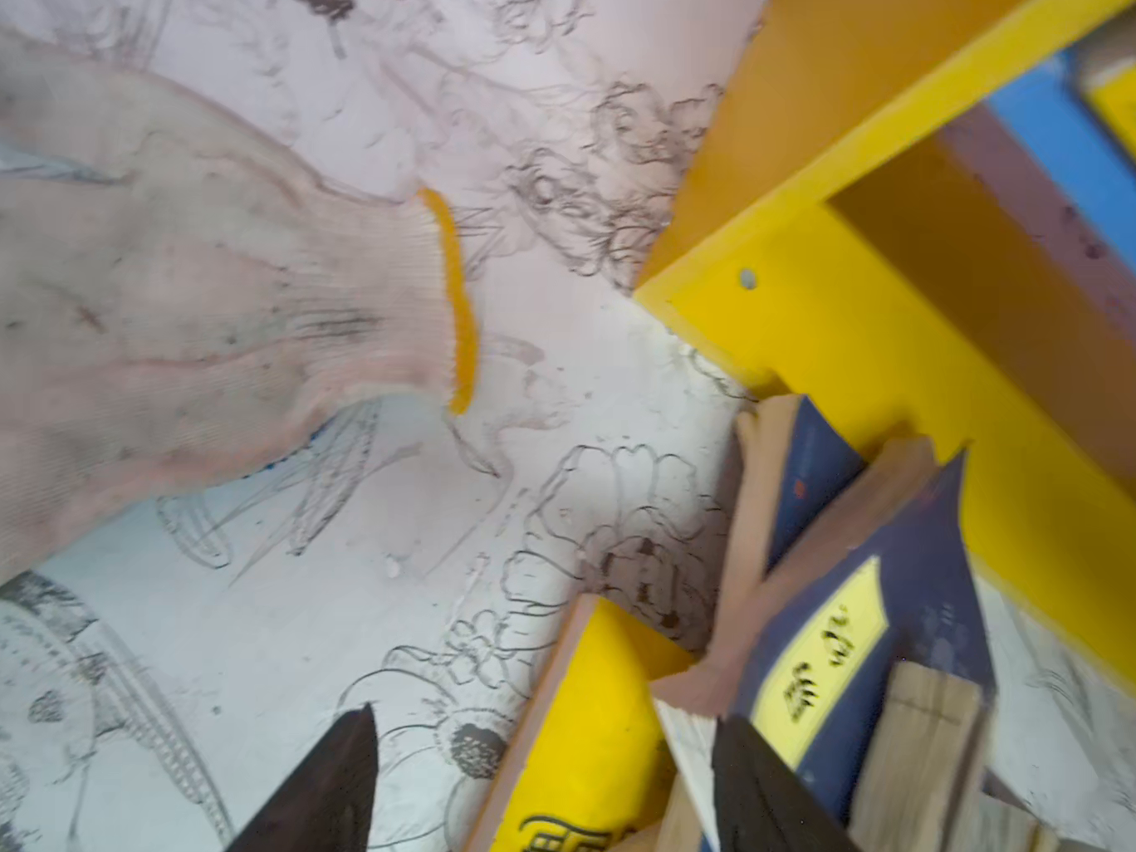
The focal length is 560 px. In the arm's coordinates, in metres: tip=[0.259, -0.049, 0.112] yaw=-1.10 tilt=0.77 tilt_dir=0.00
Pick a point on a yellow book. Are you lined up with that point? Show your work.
Yellow book: pixel (582, 783)
Spot straight below the gripper: (421, 649)
Error right in the picture ≈ 0.052 m
Error up in the picture ≈ -0.040 m
Picture right, in the arm's axes = (cos(yaw), sin(yaw)) = (cos(-1.10), sin(-1.10)) = (0.454, -0.891)
Picture up, in the arm's axes = (-sin(yaw), cos(yaw)) = (0.891, 0.454)
Move = error right × picture right + error up × picture up = 0.052 × (0.454, -0.891) + (-0.040) × (0.891, 0.454) = (-0.012, -0.064) m
Goal = tip + move = (0.259, -0.049) + (-0.012, -0.064) = (0.247, -0.113) m
Length of the move = √((-0.012)² + (-0.064)²) = 0.065 m
Lined up (within 0.02 m)? 0.065 ≥ 0.02, so no
